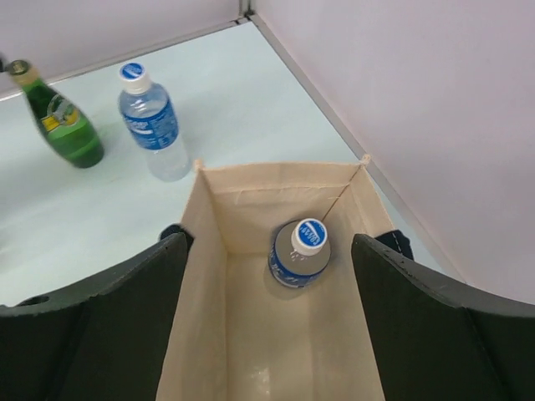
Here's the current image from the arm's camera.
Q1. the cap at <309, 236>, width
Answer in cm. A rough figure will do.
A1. roughly 3 cm

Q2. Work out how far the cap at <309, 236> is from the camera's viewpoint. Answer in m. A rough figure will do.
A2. 0.30 m.

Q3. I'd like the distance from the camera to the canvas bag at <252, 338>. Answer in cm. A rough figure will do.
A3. Approximately 44 cm.

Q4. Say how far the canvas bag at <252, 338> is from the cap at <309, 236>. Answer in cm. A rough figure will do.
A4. Around 22 cm, point to point.

